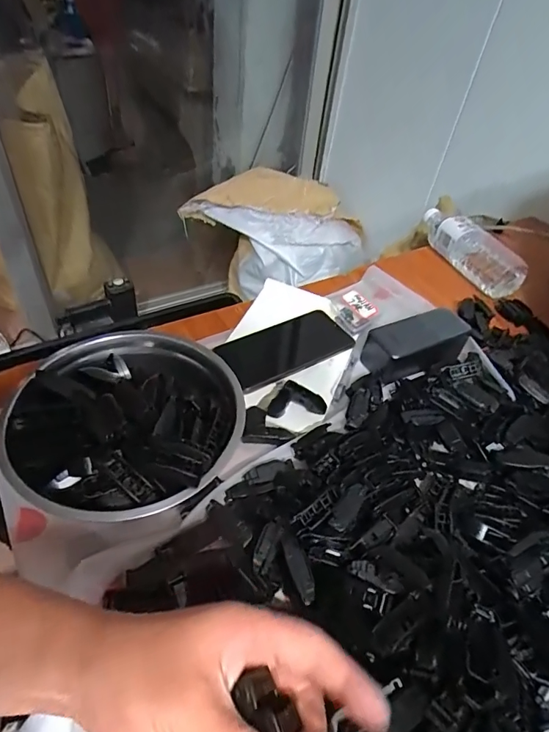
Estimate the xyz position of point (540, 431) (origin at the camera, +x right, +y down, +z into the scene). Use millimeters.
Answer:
(260, 64, 430)

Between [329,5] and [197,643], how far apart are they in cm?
121.3

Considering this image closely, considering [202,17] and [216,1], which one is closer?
[202,17]

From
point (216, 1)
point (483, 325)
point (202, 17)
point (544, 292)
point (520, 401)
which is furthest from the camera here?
point (216, 1)

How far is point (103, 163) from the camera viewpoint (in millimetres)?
1962

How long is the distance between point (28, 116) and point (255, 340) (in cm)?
89.4

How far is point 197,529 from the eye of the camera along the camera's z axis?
0.373m

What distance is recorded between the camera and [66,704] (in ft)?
0.647

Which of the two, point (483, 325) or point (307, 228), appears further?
point (307, 228)

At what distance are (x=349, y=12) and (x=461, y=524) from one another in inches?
44.35

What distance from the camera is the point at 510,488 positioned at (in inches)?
16.02

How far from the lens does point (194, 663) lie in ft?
0.609

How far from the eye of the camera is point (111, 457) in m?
0.352

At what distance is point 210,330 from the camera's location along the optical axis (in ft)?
1.863

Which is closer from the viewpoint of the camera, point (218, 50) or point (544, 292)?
point (544, 292)

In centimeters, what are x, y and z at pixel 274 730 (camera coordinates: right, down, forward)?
(0.0, 14.9, 18.0)

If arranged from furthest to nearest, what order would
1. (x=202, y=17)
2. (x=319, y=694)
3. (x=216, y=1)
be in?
(x=216, y=1) > (x=202, y=17) > (x=319, y=694)

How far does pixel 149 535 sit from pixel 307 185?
1.018 metres

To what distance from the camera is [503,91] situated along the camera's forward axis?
2.707 feet

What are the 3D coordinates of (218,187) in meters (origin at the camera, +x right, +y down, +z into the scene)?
(-0.138, -0.440, 1.084)

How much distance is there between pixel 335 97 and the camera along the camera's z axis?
1140mm

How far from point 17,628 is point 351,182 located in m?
1.362

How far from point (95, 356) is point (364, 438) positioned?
11.10 inches
